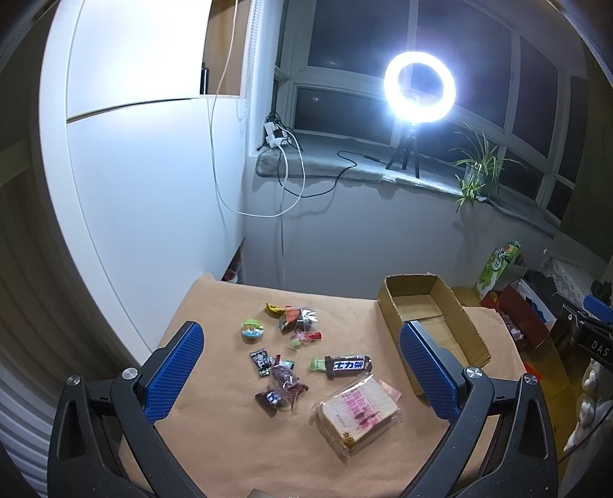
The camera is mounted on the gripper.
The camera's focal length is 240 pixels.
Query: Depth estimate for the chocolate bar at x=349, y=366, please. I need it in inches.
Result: 14.1 in.
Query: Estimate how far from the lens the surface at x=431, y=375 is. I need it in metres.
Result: 0.072 m.
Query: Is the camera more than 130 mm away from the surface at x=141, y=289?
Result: Yep.
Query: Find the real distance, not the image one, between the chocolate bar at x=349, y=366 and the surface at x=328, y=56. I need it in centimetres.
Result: 154.5 cm.
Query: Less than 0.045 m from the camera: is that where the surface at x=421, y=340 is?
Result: Nope.
